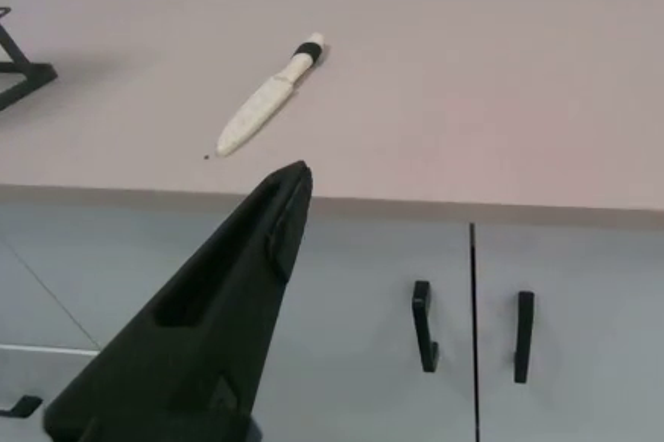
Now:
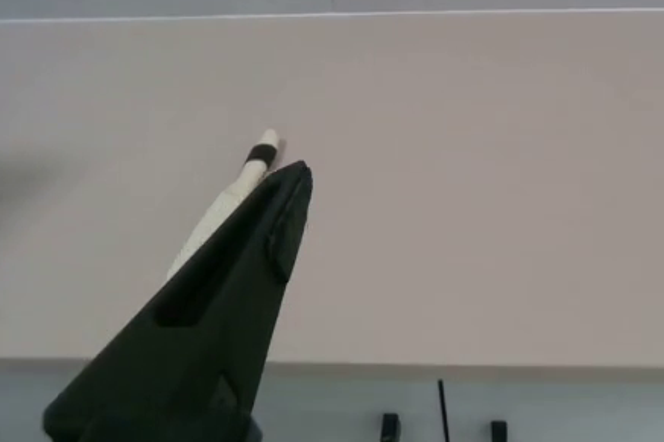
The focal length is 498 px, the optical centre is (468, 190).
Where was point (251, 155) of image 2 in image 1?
[299, 50]
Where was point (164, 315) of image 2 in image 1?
on the gripper
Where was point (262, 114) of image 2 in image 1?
[309, 25]
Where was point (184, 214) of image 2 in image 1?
[236, 93]
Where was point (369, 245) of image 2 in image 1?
[408, 117]
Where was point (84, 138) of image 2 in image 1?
[146, 41]
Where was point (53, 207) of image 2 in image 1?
[118, 87]
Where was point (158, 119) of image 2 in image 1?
[214, 28]
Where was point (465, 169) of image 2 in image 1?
[500, 66]
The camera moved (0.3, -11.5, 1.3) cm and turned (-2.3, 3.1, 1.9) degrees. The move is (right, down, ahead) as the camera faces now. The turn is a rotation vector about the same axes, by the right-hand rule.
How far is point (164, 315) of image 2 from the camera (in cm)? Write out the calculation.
Match in image 1: it moves with the camera, so can't triangulate
Depth by eye ≈ 7.8 cm
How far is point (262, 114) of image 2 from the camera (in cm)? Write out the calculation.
Match in image 1: (309, 25)
Lens distortion: small
Corrected for the turn = (309, 25) rotated by (2.3, -3.1, -1.9) degrees = (270, 5)
Parallax in y = 5 - 114 = -109 px
Pixels from centre = 5 - 190 = -185 px
Depth = (focal length · move down - pixels from centre · move ahead) / parallax = (498 · (-11.5) - (-185) · 1.3) / (-109) = (-5727 - (-240.5)) / (-109) = -5486.5 / (-109) = 50.3 cm
